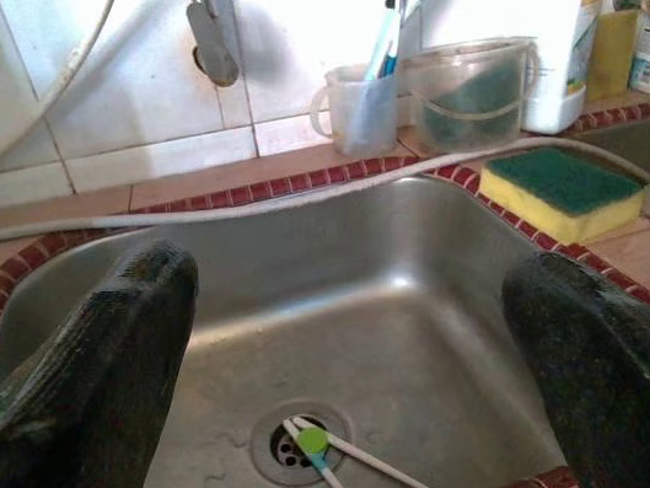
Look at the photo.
Q: A robot computes the horizontal offset from the yellow-green sponge to the drain in image pixels, with x increasing rightward. Is that offset positive or negative?
A: Negative.
Q: Measuring each object's horizontal distance from the right edge of the image, which is farther, the drain or the yellow-green sponge?
A: The drain.
Q: With scissors working down from the picture's top, which of the yellow-green sponge or the drain do they reach first?
A: The yellow-green sponge.
